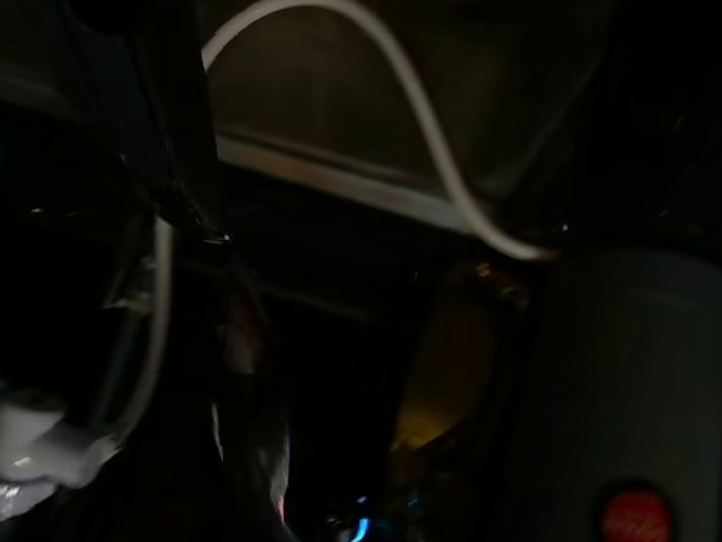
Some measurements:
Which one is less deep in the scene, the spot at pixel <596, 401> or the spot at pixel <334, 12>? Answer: spot at pixel <596, 401>
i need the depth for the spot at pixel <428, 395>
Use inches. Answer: 18.8
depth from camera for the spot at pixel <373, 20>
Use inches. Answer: 17.3
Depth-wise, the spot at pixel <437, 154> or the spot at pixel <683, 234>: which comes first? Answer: spot at pixel <683, 234>
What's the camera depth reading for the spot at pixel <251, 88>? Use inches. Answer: 18.5
